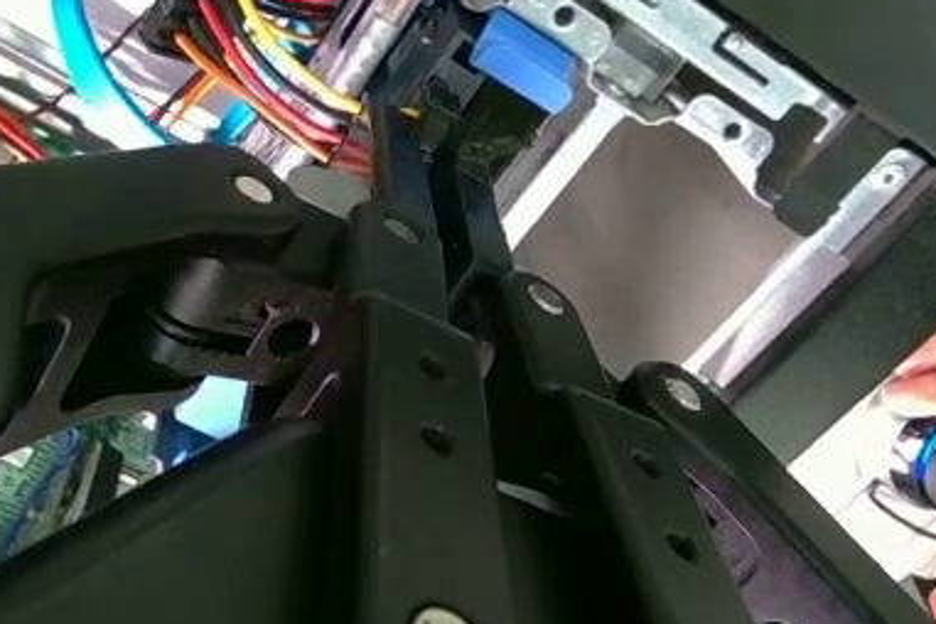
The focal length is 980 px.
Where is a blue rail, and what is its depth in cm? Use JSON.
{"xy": [526, 60], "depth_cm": 15.3}
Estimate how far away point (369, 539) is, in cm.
6.9
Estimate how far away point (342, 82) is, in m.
0.17
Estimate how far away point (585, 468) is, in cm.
9.2
